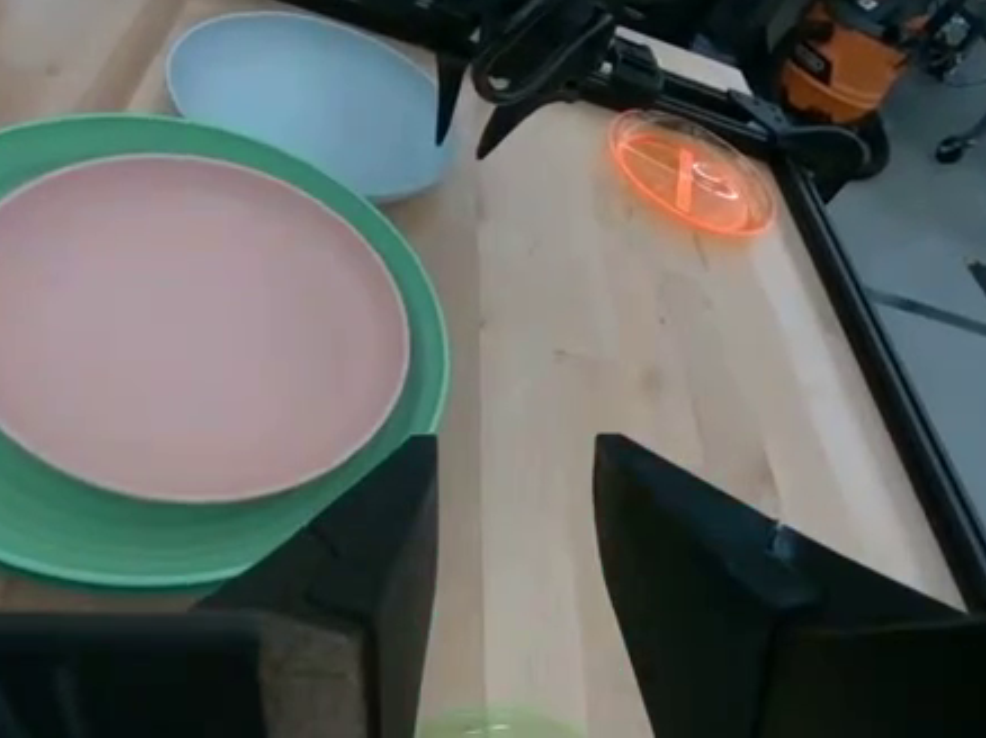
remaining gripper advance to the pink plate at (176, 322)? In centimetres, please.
About 21.0 centimetres along the axis.
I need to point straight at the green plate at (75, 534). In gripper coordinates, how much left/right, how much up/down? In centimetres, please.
The sideways and vertical offset from the gripper's axis to the green plate at (75, 534) is 13.2 centimetres to the left and 8.9 centimetres down.
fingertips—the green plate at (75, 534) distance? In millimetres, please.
The gap is 190 millimetres.
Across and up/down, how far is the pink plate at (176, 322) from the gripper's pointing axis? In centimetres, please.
The sideways and vertical offset from the gripper's axis to the pink plate at (176, 322) is 12.9 centimetres to the left and 5.2 centimetres down.
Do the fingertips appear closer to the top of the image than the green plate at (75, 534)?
Yes.
